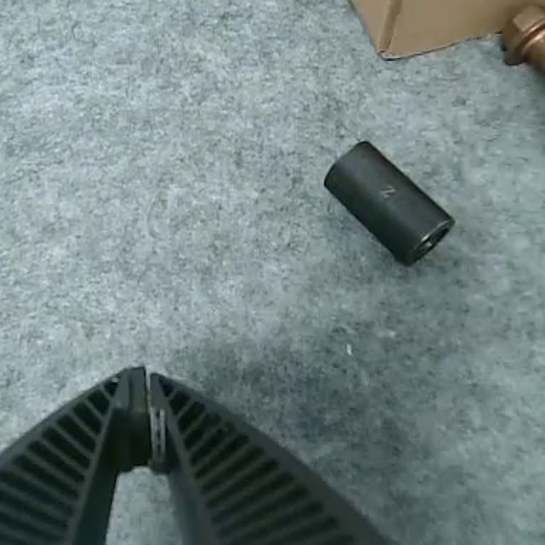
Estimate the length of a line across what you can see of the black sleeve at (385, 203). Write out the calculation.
Physical span ~ 1.8 cm
Endpoints: (363, 226), (410, 179)
Span in the image = sqrt((410 - 363)**2 + (226 - 179)**2) = 66 px
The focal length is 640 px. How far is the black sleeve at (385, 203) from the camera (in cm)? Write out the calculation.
Depth = focal length * physical span / span in the image = 640 * 1.8 / 66 = 17.5 cm
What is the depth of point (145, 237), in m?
0.192
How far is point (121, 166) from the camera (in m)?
0.203
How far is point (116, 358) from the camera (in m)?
0.177
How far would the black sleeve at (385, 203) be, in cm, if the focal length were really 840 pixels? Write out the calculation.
Depth = focal length * physical span / span in the image = 840 * 1.8 / 66 = 22.9 cm
